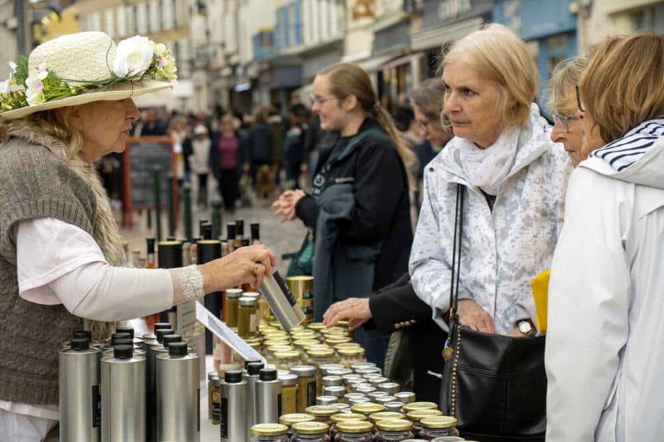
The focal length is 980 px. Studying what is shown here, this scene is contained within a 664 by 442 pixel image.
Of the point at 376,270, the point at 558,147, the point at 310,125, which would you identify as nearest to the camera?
the point at 558,147

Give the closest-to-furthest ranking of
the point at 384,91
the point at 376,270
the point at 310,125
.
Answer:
the point at 376,270 < the point at 310,125 < the point at 384,91

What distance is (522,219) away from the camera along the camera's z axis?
333 cm

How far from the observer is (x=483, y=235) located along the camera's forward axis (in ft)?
11.0

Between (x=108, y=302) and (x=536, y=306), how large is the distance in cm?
131

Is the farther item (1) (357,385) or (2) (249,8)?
(2) (249,8)

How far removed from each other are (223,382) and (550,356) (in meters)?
0.91

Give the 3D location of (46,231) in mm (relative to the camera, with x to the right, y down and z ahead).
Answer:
(-760, 27, 2623)

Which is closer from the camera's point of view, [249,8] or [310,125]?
[310,125]

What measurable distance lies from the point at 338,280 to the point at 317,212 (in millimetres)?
377

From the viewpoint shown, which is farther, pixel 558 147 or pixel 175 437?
pixel 558 147

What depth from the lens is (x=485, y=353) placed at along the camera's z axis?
124 inches

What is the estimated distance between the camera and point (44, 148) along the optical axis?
110 inches

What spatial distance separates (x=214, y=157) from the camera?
20.7 meters

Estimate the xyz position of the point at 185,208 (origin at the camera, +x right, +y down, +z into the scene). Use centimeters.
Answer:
(-157, -13, 1055)

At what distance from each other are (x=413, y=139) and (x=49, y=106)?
9.41 meters

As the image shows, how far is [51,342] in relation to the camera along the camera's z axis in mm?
2793

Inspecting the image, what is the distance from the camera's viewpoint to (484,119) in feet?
11.3

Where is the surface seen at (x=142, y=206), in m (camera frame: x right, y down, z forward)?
(-3.22, -0.25, 16.72)

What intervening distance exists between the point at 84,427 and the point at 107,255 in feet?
1.67

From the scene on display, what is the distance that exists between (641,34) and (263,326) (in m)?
1.87

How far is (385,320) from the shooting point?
12.5 feet

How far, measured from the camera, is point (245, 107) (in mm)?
56062
